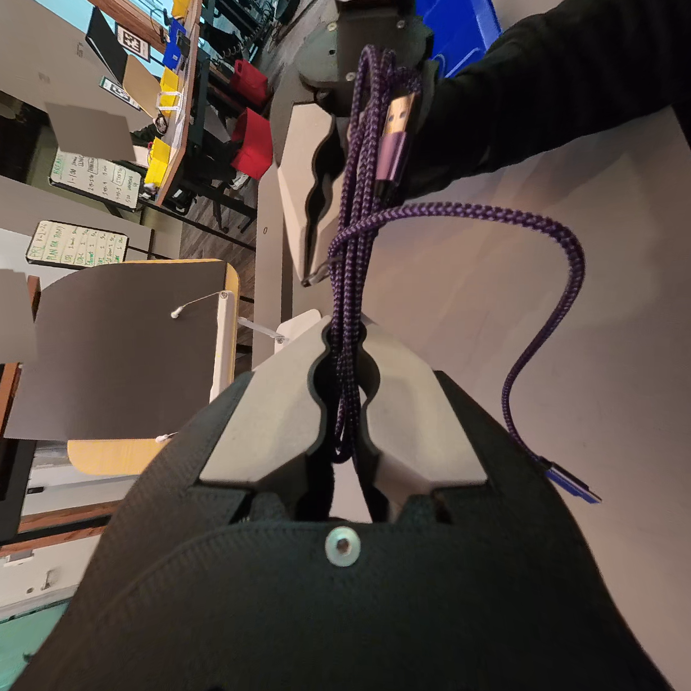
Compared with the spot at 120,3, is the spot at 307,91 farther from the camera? No
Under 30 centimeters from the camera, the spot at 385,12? Yes
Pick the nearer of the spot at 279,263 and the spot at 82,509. Comparing how far the spot at 279,263 and the spot at 82,509 are from the camera, the nearer is the spot at 279,263.
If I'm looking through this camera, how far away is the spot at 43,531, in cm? Looking through the camera, the spot at 43,531 is about 136 centimeters away.
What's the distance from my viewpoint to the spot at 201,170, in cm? Looking through the camera, the spot at 201,170 is about 235 centimeters away.
